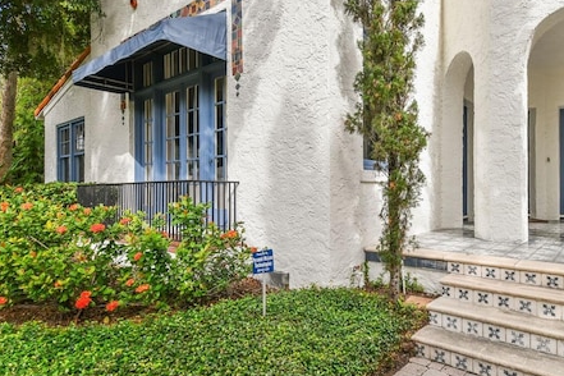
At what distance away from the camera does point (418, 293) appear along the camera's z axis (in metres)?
4.01

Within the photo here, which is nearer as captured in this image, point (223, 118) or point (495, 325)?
point (495, 325)

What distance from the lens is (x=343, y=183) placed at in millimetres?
4262

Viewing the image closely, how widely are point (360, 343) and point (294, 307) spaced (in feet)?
2.75

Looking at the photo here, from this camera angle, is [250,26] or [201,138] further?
[201,138]

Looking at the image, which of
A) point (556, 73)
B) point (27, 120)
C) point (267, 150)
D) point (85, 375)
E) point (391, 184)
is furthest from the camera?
point (27, 120)

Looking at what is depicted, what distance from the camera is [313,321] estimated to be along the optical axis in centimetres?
319

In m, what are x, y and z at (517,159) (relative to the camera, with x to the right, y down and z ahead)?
(3.27, -0.40, 4.53)

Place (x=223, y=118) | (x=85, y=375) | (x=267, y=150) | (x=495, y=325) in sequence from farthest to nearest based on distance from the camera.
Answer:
1. (x=223, y=118)
2. (x=267, y=150)
3. (x=495, y=325)
4. (x=85, y=375)

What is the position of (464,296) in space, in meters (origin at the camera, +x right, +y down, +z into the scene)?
(1.89, 1.11, 3.44)

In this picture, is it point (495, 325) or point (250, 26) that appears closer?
point (495, 325)

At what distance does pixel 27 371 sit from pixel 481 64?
6.18 meters

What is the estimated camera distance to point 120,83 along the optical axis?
7594 mm

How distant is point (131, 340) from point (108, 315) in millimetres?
1366

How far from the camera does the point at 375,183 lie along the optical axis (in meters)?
4.72

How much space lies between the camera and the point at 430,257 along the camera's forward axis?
12.9ft

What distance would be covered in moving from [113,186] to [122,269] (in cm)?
339

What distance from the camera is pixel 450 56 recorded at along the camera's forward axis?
5983 millimetres

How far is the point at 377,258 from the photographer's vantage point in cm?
437

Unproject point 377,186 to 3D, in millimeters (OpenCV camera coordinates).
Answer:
(1349, -26, 4788)

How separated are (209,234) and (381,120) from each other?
7.83 ft

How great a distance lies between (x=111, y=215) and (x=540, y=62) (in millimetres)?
8195

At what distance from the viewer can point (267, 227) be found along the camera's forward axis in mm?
4825
